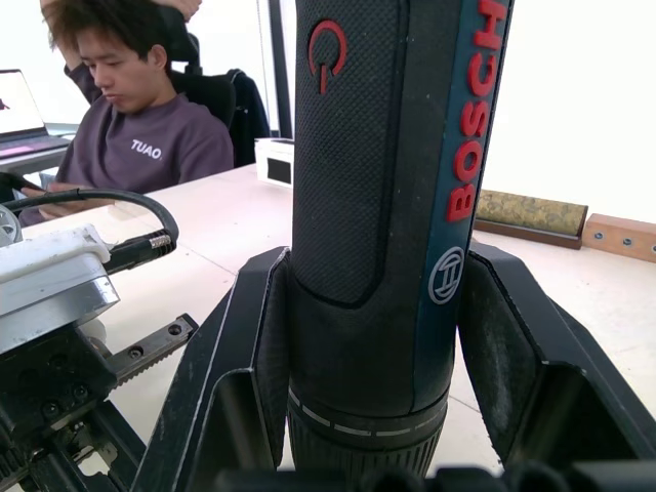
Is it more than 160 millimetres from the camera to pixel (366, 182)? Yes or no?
no
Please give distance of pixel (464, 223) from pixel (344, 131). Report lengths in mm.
approximately 26 millimetres
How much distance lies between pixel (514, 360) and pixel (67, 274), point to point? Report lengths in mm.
approximately 97 millimetres
